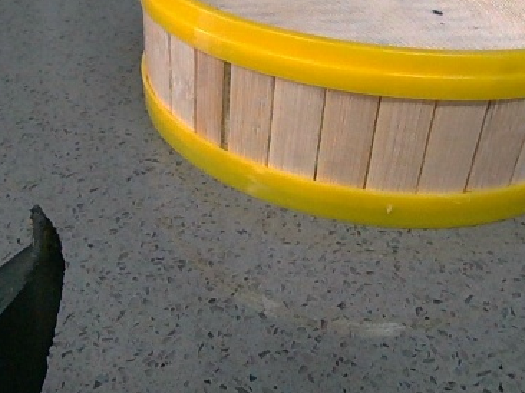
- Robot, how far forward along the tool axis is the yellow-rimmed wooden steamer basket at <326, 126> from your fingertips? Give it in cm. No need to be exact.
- Approximately 9 cm.
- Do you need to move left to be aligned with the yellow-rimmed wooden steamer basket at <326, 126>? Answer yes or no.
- no
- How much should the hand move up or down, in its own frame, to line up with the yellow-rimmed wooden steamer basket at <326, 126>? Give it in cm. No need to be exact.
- 2 cm down.
